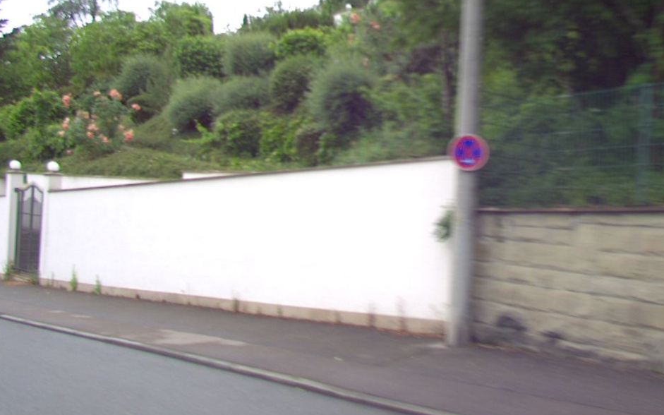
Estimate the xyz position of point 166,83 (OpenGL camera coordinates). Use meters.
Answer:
(-5.69, 4.19, -25.32)

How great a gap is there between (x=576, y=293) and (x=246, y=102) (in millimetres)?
14158

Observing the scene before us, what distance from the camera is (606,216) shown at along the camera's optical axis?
7.27 m

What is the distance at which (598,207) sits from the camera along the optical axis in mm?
7351

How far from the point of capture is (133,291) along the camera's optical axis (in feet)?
49.2

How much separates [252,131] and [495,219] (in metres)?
11.3

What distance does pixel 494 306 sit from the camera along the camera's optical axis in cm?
823

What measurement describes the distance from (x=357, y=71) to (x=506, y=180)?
19.1 ft

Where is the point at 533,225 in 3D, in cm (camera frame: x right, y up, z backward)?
(233, -21, -793)

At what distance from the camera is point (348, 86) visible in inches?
577

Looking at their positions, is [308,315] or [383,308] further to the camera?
[308,315]

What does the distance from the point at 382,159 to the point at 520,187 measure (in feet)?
8.60

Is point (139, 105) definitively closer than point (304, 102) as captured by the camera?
No

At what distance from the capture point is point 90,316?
40.2ft

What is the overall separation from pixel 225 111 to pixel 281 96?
2516 mm

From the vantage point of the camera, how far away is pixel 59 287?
1753 cm

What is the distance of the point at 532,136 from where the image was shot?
10.3 meters

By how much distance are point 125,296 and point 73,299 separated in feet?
3.29

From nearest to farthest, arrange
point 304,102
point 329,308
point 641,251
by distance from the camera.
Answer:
1. point 641,251
2. point 329,308
3. point 304,102

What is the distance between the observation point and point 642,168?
8055 mm

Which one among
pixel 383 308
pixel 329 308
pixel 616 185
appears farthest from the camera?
pixel 329 308

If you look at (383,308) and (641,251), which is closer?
(641,251)

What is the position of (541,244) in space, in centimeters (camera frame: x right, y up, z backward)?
(240, -41, -783)
